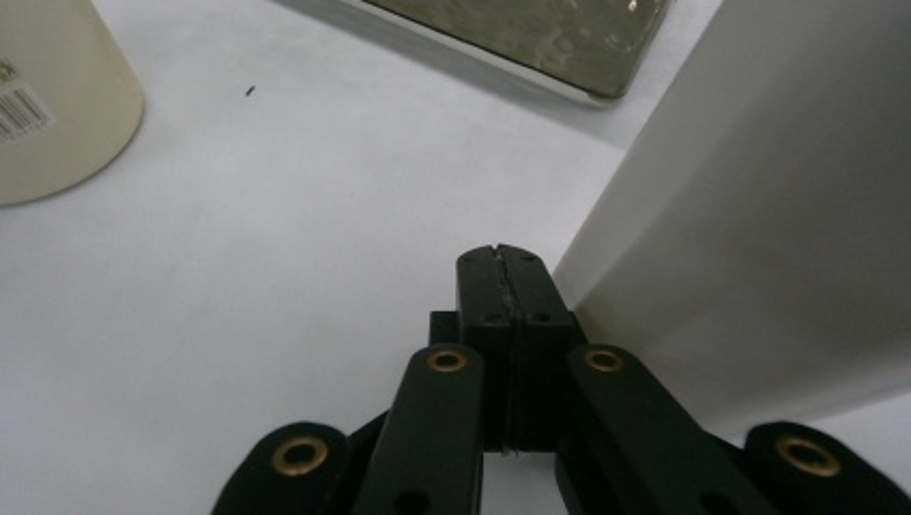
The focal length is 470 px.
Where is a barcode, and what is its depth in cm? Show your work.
Position in the image: (24, 112)
Edges: (25, 91), (25, 134)
Span in the image = 134 - 91 = 43 px
Physical span: about 1.3 cm
Depth = focal length * physical span / span in the image = 470 * 1.3 / 43 = 14.2 cm
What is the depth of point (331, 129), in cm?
18.3
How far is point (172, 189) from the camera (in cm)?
16.3
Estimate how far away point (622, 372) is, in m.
0.068
